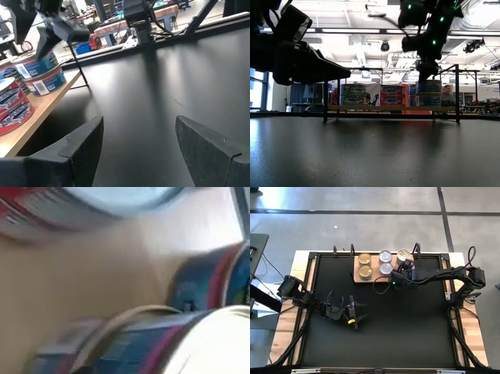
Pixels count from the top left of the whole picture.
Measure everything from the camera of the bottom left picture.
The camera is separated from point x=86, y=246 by 20.0 cm.
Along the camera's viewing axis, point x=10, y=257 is 17.5 cm out.
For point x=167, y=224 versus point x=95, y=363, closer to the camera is point x=95, y=363.
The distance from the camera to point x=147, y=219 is 22.7 cm.
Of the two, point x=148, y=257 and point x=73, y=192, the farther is point x=148, y=257.
